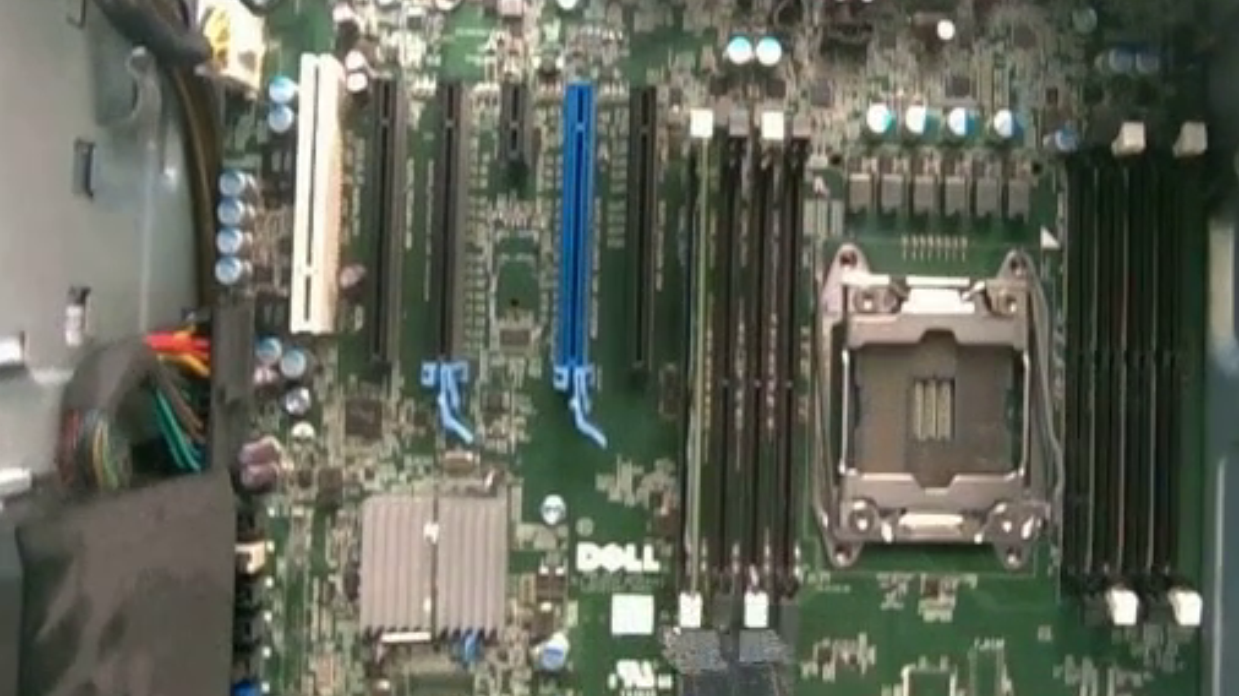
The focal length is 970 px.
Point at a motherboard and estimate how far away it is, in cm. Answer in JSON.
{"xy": [733, 314], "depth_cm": 31.1}
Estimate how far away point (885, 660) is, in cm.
31.1
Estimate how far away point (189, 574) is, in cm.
25.6
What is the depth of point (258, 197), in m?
0.310
